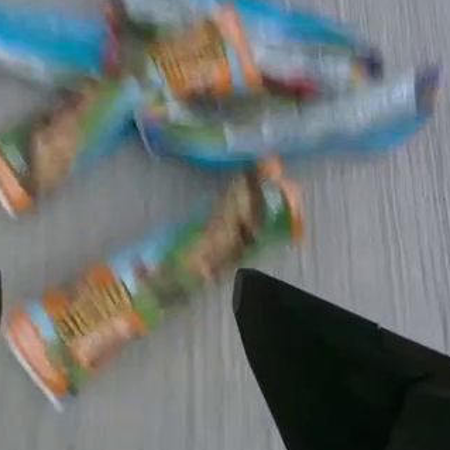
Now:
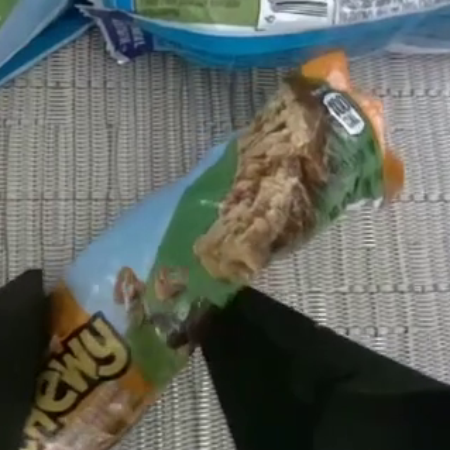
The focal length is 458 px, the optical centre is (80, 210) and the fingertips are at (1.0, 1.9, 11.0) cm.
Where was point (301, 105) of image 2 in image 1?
[248, 190]
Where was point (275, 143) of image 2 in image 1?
[230, 210]
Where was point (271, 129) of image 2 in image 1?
[230, 201]
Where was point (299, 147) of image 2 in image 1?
[242, 214]
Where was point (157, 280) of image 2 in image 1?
[159, 273]
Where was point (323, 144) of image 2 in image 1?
[258, 215]
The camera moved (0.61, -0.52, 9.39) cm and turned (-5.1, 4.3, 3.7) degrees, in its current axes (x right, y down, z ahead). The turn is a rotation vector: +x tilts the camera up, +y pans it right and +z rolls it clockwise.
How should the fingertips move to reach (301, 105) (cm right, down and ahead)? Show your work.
In image 1: (248, 190)
Lens distortion: small
Corrected for the turn = (248, 190) rotated by (5.1, -4.3, -3.7) degrees = (208, 140)
Disparity in x = 208 − 301 = -93 px
Pixels from centre = 208 − 80 = 128 px
Depth = (focal length × move right − pixels from centre × move ahead) / disparity = (458 × 0.61 − 128 × 9.39) / (-93) = (279.38 − 1201.92) / (-93) = -922.54 / (-93) = 9.9 cm
Right of the camera = (x − centre x) × depth / focal length = (301 − 80) × 9.9 / 458 = 4.8 cm
Down from the camera = (y − centre y) × depth / focal length = (105 − 210) × 9.9 / 458 = -2.3 cm
Offset = (right, down, depth) − fingertips = (4.8, -2.3, 9.9) − (1.0, 1.9, 11.0) = (3.8, -4.2, -1.1) cm
Would closing now pinch that exact spot? no
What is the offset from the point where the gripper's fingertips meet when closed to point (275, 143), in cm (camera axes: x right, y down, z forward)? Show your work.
In image 1: (230, 210)
Lens distortion: small
Corrected for the turn = (230, 210) rotated by (5.1, -4.3, -3.7) degrees = (192, 161)
Disparity in x = 192 − 275 = -83 px
Pixels from centre = 192 − 80 = 112 px
Depth = (focal length × move right − pixels from centre × move ahead) / disparity = (458 × 0.61 − 112 × 9.39) / (-83) = (279.38 − 1051.68) / (-83) = -772.3 / (-83) = 9.3 cm
Right of the camera = (x − centre x) × depth / focal length = (275 − 80) × 9.3 / 458 = 4.0 cm
Down from the camera = (y − centre y) × depth / focal length = (143 − 210) × 9.3 / 458 = -1.4 cm
Offset = (right, down, depth) − fingertips = (4.0, -1.4, 9.3) − (1.0, 1.9, 11.0) = (3.0, -3.3, -1.7) cm
Would closing now pinch that exact spot? no
